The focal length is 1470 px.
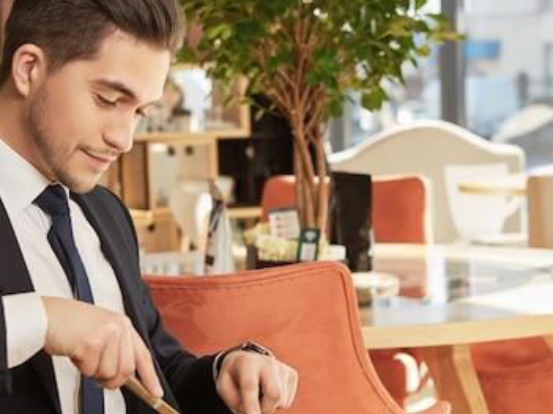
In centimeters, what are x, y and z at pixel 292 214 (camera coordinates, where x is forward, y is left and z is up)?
(376, -4, -2)

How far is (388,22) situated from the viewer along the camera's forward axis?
11.6 feet

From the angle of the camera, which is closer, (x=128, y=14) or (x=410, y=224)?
(x=128, y=14)

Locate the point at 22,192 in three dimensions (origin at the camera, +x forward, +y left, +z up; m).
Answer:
(1.89, 0.33, 0.02)

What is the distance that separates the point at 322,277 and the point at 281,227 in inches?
43.8

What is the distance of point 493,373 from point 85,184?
167 cm

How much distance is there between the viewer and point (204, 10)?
360 cm

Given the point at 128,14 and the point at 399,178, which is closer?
the point at 128,14

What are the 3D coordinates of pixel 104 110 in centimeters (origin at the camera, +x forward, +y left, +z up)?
(183, 21, 12)

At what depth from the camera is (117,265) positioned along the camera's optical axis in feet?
6.63

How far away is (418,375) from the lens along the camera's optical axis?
4327 millimetres

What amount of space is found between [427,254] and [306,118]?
765mm

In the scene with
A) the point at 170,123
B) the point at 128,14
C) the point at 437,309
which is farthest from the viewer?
the point at 170,123

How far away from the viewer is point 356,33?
3561 mm

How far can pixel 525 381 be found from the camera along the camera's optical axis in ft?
10.6

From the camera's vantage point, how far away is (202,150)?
7627 millimetres

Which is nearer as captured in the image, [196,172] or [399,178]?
[399,178]

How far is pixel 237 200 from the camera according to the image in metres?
7.75

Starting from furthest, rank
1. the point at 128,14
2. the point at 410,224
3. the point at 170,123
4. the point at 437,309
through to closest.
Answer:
the point at 170,123, the point at 410,224, the point at 437,309, the point at 128,14

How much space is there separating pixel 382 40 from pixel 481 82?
514 centimetres

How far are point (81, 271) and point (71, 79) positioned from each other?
0.26m

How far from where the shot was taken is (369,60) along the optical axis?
358cm

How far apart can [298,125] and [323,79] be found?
18 centimetres
